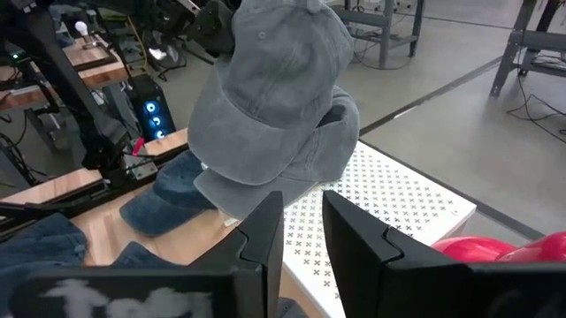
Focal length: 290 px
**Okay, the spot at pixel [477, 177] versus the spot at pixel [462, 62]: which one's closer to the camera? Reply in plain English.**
For the spot at pixel [477, 177] versus the spot at pixel [462, 62], closer to the camera is the spot at pixel [477, 177].

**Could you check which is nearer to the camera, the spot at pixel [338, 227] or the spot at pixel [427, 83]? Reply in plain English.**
Comparing the spot at pixel [338, 227] with the spot at pixel [427, 83], the nearer to the camera is the spot at pixel [338, 227].

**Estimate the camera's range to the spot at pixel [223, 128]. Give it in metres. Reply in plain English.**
From the lens, the spot at pixel [223, 128] is about 0.35 m away.

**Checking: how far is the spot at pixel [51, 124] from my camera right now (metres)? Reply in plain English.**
Looking through the camera, the spot at pixel [51, 124] is about 2.33 m away.

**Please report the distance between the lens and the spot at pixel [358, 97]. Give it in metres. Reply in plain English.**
The spot at pixel [358, 97] has a depth from the camera of 2.80 m.

